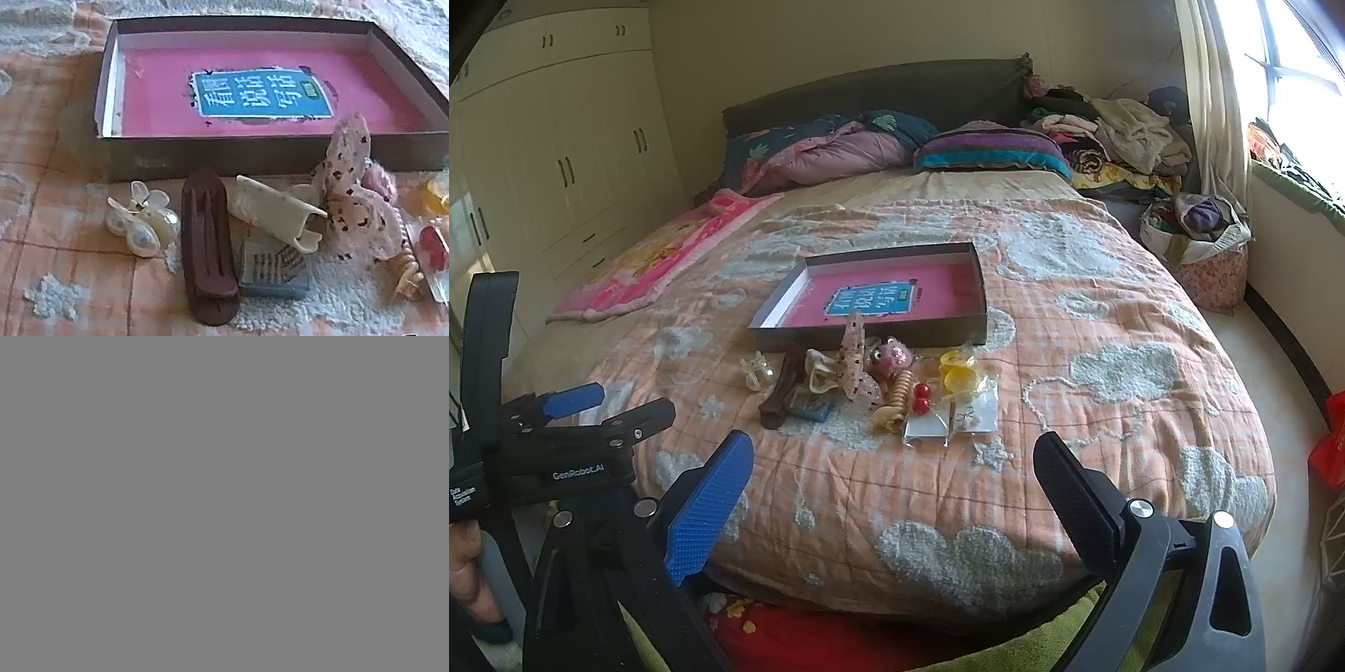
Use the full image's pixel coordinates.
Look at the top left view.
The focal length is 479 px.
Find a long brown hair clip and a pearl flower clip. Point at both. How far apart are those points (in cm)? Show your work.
Long brown hair clip: at (209, 254), depth ≈ 29.9 cm
Pearl flower clip: at (143, 219), depth ≈ 30.2 cm
Offset across the image ≈ 4.7 cm
Depth offset = 30.2 - 29.9 = 0.3 cm
Straight-line distance = √(offset across the image² + depth offset²) = √(4.7² + 0.3²) = 4.7 cm
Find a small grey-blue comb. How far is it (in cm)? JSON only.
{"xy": [274, 271], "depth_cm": 28.9}
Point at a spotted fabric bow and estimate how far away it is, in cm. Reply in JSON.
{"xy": [355, 192], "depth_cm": 27.6}
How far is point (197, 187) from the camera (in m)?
0.330
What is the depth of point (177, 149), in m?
0.333
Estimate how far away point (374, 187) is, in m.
0.314
